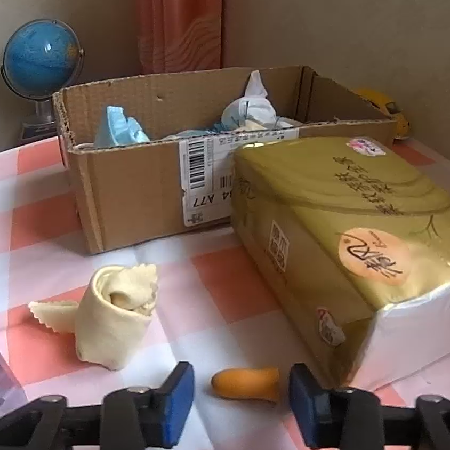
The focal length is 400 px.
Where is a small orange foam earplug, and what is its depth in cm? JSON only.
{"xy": [231, 382], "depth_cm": 15.9}
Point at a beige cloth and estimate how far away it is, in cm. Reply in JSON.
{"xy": [109, 322], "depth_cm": 15.4}
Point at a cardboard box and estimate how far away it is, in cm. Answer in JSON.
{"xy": [130, 194], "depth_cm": 20.9}
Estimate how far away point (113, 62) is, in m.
1.01
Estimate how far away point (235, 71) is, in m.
0.32
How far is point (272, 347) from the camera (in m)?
0.18
